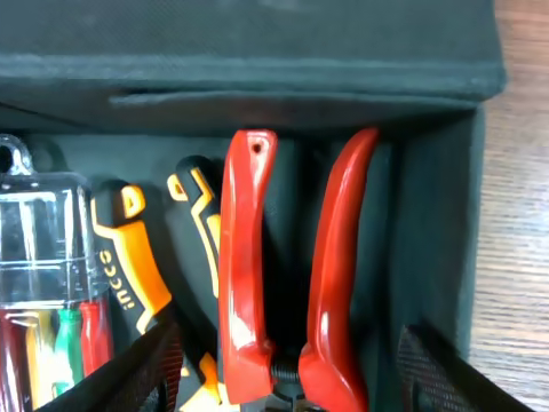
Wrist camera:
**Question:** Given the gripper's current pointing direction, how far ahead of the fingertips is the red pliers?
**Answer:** Roughly 0.6 centimetres.

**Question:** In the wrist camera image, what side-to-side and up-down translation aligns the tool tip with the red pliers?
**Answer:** Right by 1.2 centimetres, down by 2.0 centimetres.

